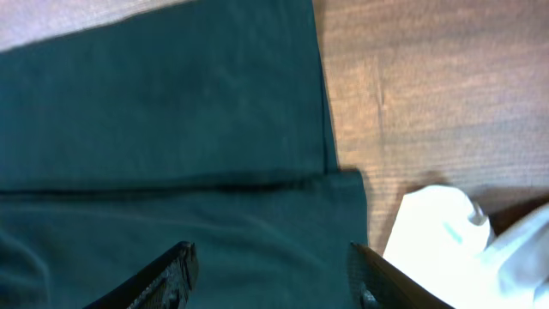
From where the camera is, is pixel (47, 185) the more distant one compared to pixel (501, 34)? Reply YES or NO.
YES

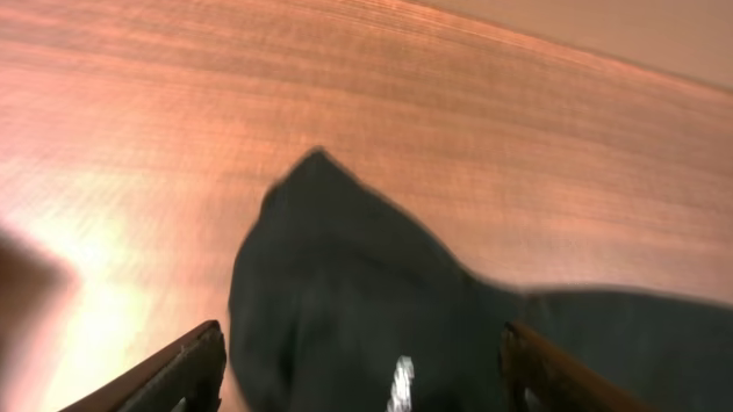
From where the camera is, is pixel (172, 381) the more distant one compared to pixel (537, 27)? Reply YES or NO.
NO

